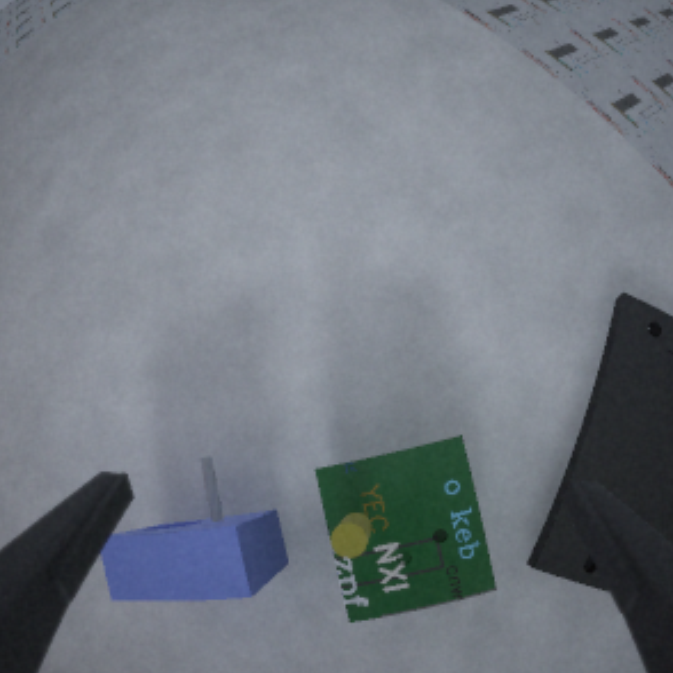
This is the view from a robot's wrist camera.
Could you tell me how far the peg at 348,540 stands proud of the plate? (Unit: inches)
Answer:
1.5 inches.
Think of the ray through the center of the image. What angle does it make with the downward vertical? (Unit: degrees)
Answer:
18 deg.
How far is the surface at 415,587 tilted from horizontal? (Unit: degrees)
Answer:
0 deg.
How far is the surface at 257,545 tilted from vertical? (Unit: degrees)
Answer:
0 deg.
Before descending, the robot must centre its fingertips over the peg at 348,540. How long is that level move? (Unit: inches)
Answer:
1.2 inches.
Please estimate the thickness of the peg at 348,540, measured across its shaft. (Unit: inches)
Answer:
0.7 inches.
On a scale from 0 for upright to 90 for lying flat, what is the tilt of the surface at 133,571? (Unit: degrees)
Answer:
90 deg.
